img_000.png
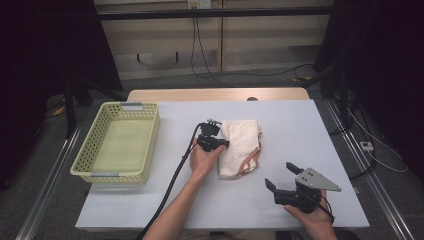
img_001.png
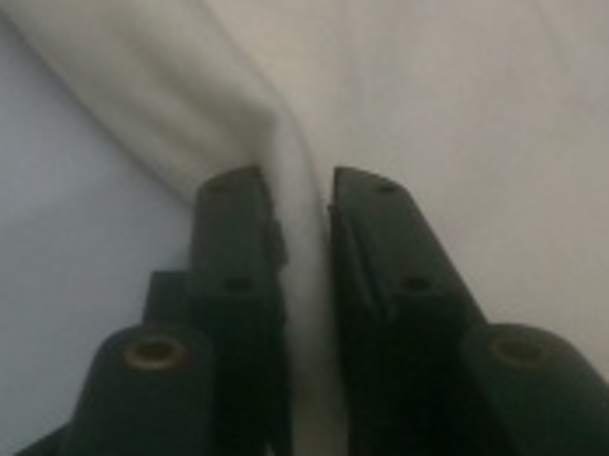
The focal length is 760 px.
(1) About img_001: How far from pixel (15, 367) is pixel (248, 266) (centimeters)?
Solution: About 4 centimetres
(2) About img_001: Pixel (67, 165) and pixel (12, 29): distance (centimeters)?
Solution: About 2 centimetres
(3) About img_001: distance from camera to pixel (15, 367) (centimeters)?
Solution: About 9 centimetres
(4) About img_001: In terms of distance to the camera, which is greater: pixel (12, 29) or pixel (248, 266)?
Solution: Pixel (12, 29)
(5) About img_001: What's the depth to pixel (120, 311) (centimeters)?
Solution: About 10 centimetres
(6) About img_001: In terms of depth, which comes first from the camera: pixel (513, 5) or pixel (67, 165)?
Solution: Pixel (67, 165)
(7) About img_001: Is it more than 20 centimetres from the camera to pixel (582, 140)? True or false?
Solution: False
